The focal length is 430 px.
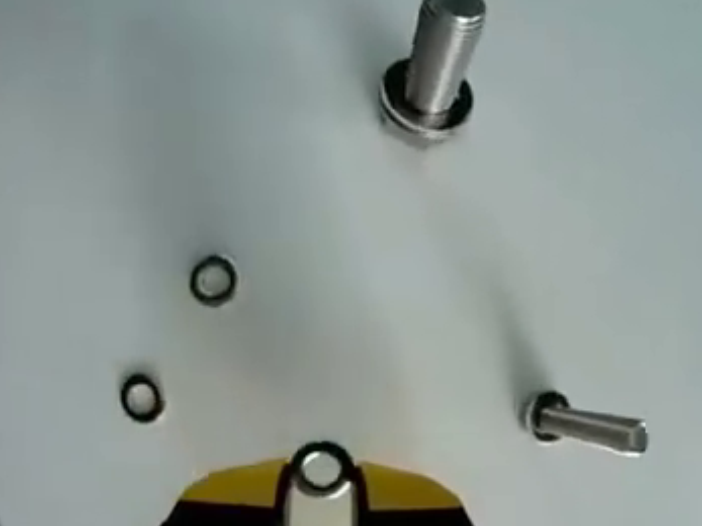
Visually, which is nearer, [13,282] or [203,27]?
[13,282]

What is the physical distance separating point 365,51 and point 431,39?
0.230 ft

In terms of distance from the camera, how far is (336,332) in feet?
0.482

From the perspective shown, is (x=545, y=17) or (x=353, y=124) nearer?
(x=353, y=124)

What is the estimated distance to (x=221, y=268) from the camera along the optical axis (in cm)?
15.1

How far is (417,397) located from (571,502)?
8.0cm

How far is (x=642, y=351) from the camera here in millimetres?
147

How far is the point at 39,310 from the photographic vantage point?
0.477 feet

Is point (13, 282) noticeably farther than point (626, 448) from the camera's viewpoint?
Yes

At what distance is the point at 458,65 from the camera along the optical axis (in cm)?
12.4

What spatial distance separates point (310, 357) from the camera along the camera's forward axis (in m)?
0.145

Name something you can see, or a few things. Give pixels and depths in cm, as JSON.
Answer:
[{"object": "washer", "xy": [324, 472], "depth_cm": 12.6}]

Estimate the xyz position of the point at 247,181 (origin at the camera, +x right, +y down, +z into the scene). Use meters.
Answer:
(-0.039, -0.032, 0.160)

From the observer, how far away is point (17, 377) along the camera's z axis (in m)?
0.138

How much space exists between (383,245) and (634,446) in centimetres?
10.6

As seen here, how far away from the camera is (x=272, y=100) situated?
0.554 feet

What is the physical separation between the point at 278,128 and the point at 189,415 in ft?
0.380

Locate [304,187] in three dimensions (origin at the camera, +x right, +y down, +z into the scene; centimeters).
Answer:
(-1.7, -2.9, 15.9)
